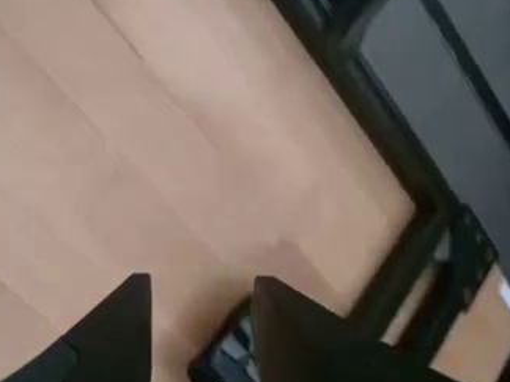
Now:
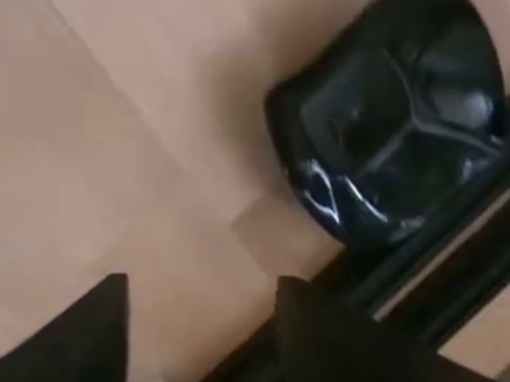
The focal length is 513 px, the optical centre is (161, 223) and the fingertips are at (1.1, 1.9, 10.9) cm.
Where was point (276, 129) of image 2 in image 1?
[194, 377]
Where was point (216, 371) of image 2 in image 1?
out of view
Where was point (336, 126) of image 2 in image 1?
[237, 361]
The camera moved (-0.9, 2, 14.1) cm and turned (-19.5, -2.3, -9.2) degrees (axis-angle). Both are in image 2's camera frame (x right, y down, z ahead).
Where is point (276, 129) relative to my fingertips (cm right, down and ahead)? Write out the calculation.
Match in image 1: (194, 377)
Lens distortion: small
Corrected for the turn = (194, 377) rotated by (19.5, 2.3, 9.2) degrees = (203, 204)
Parallax in y = 204 − 129 = 75 px
Pixels from centre = 204 − 223 = -19 px
Depth = (focal length × move down − pixels from centre × move ahead) / parallax = (513 × 2 − (-19) × 14.1) / 75 = (1026 − (-267.9)) / 75 = 1293.9 / 75 = 17.3 cm
Right of the camera = (x − centre x) × depth / focal length = (276 − 161) × 17.3 / 513 = 3.9 cm
Down from the camera = (y − centre y) × depth / focal length = (129 − 223) × 17.3 / 513 = -3.2 cm
Offset = (right, down, depth) − fingertips = (3.9, -3.2, 17.3) − (1.1, 1.9, 10.9) = (2.8, -5.1, 6.4) cm
Would closing now pinch that exact spot? no
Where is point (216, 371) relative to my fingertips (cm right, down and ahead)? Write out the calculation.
Match in image 1: out of view, so can't triangulate
Depth ≈ 20.0 cm
Right of the camera = (x − centre x) × depth / focal length = (216 − 161) × 20.0 / 513 = 2.1 cm
Down from the camera = (y − centre y) × depth / focal length = (371 − 223) × 20.0 / 513 = 5.8 cm
Offset = (right, down, depth) − fingertips = (2.1, 5.8, 20.0) − (1.1, 1.9, 10.9) = (1.0, 3.9, 9.1) cm
Would closing now pinch that exact spot? no
